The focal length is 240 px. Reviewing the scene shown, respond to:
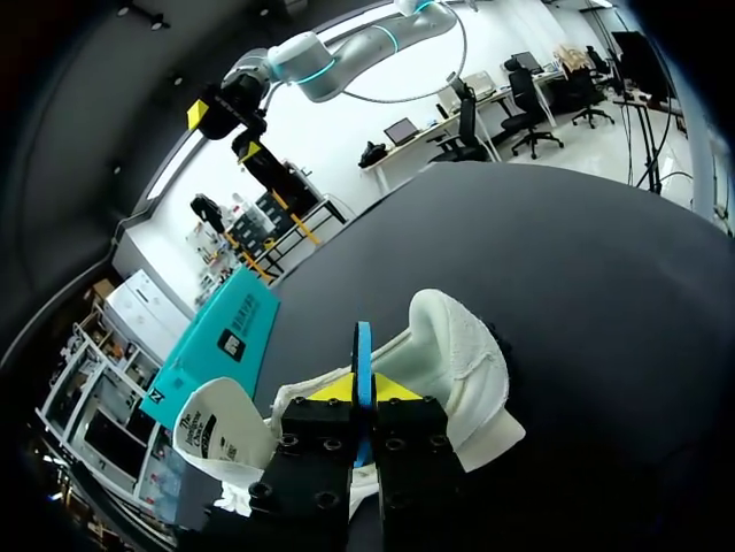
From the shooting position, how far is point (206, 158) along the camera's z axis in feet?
8.026

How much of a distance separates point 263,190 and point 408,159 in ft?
6.083

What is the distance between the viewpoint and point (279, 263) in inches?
126.44

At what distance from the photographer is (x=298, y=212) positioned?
7.792 feet

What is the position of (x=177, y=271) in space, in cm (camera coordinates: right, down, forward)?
(-280.3, -15.1, 282.8)

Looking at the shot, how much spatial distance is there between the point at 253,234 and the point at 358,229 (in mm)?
2279

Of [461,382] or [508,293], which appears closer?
[461,382]

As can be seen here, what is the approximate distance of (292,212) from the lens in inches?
90.81

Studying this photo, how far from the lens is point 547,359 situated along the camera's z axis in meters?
0.146

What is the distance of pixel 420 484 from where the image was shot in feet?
0.156

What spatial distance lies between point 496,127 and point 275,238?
3329 mm

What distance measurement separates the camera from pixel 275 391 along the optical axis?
1.149 feet

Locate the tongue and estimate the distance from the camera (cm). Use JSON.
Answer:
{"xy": [213, 427], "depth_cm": 9.3}

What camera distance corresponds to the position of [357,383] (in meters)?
0.101

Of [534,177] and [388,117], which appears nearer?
[534,177]

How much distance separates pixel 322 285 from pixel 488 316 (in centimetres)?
41.3

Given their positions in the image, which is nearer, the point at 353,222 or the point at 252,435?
the point at 252,435

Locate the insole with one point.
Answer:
[364, 360]

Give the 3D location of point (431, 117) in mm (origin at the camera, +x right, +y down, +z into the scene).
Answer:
(848, -2113, 2526)
